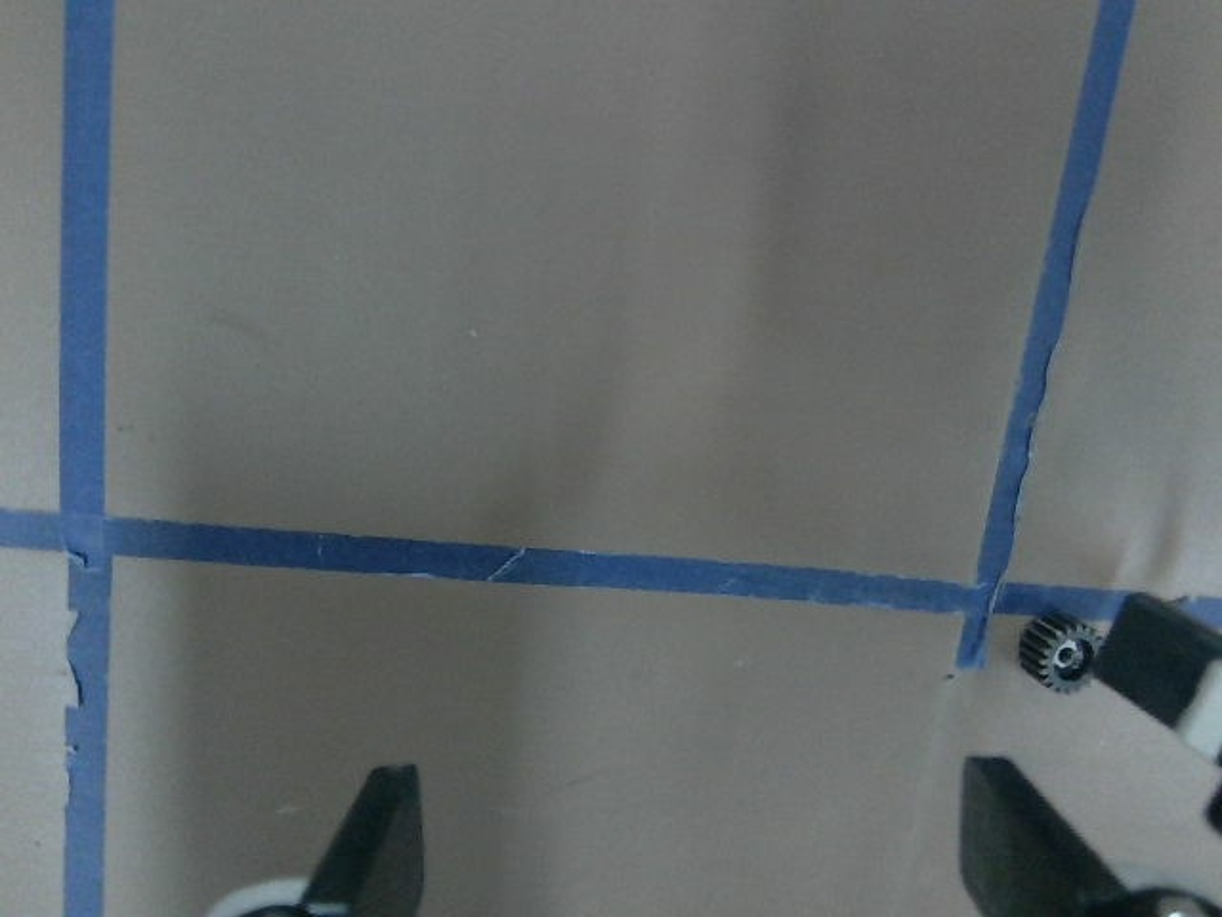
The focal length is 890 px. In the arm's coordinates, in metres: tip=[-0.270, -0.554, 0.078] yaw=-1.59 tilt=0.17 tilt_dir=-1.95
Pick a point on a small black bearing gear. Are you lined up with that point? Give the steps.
Small black bearing gear: at (1058, 648)
Where the gripper would land: (614, 618)
Offset right in the picture ≈ 0.129 m
Offset up in the picture ≈ -0.016 m
Picture right, in the arm's axes = (cos(yaw), sin(yaw)) = (cos(-1.59), sin(-1.59)) = (-0.019, -1.000)
Picture up, in the arm's axes = (-sin(yaw), cos(yaw)) = (1.000, -0.019)
Move = offset right × picture right + offset up × picture up = 0.129 × (-0.019, -1.000) + (-0.016) × (1.000, -0.019) = (-0.018, -0.129) m
Target = tip + move = (-0.270, -0.554) + (-0.018, -0.129) = (-0.288, -0.683) m
Length of the move = √((-0.018)² + (-0.129)²) = 0.130 m
Lined up (within 0.02 m)? 0.130 ≥ 0.02, so no
